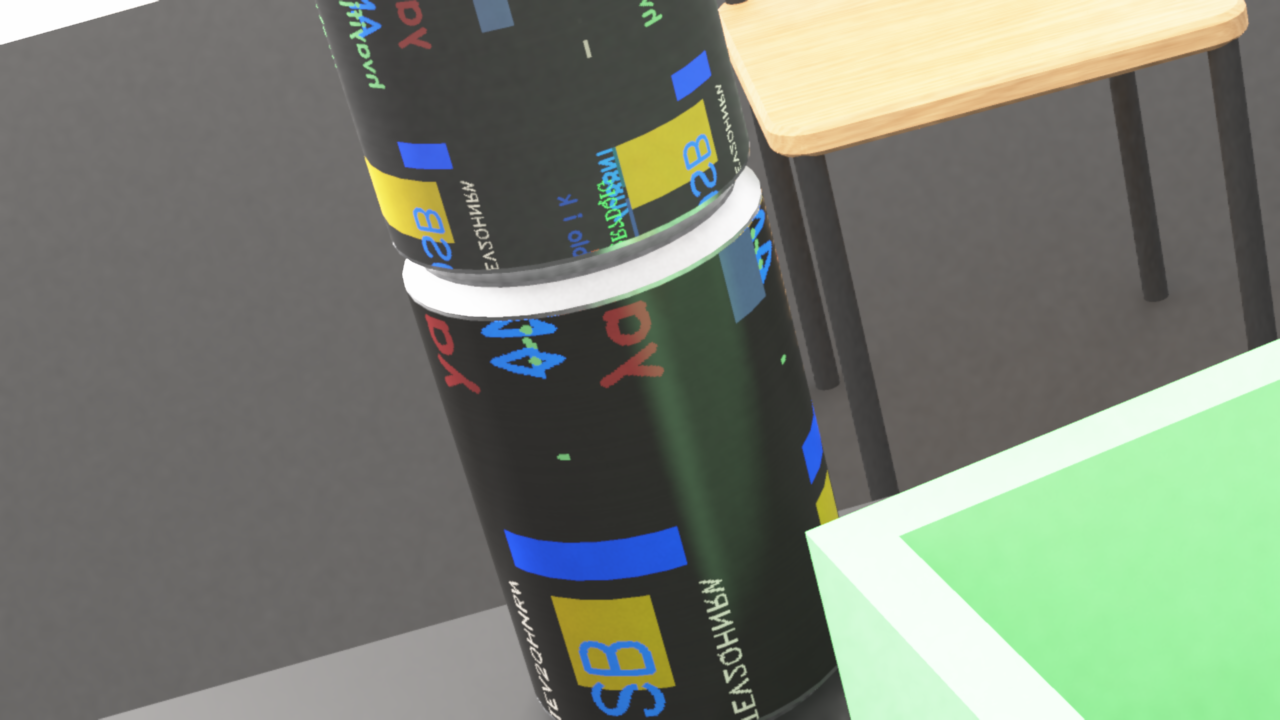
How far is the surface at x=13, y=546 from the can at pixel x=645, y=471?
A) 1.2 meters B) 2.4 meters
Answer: B) 2.4 meters
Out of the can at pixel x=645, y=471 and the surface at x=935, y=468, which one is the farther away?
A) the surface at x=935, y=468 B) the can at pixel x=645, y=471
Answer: A) the surface at x=935, y=468
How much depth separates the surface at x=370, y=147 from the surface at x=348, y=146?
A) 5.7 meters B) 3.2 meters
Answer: B) 3.2 meters
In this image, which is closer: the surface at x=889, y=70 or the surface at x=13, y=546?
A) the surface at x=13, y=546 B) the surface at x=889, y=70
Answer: B) the surface at x=889, y=70
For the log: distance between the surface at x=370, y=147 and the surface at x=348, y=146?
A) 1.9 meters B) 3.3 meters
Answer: B) 3.3 meters
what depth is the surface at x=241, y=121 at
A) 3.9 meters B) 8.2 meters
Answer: A) 3.9 meters
